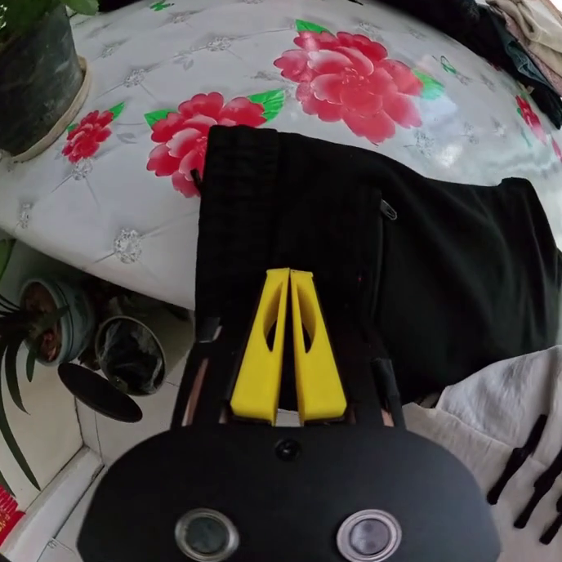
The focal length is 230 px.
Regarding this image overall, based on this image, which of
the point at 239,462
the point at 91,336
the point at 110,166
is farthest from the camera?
the point at 91,336

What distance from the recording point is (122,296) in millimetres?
748

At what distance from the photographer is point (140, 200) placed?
0.174 metres

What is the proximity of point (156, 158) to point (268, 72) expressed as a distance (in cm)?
14.8

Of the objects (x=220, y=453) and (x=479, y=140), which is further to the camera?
(x=479, y=140)

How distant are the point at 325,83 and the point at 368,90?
5.2 cm

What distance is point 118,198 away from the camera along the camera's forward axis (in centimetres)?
17.2

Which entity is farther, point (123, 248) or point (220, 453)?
point (123, 248)

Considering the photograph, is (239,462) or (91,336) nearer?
(239,462)

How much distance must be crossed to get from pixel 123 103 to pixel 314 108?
21.1 centimetres

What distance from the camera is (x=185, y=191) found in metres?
0.177

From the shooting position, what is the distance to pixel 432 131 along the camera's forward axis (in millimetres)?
200

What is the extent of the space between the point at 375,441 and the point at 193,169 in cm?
21.3

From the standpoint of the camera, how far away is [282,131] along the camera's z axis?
187 mm

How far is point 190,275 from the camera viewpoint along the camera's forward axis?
183 mm

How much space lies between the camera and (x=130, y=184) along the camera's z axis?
17.3 cm

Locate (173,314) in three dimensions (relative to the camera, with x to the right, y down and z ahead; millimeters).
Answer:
(-387, 123, 775)

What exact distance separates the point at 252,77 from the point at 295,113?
0.222ft

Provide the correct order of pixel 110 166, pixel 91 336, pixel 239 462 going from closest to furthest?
pixel 239 462
pixel 110 166
pixel 91 336

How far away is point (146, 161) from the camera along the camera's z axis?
0.174 metres

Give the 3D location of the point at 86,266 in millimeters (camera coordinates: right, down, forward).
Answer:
(-192, -12, 180)

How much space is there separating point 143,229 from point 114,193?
51 millimetres

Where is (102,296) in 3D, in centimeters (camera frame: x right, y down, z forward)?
(-60.0, 5.9, 64.0)
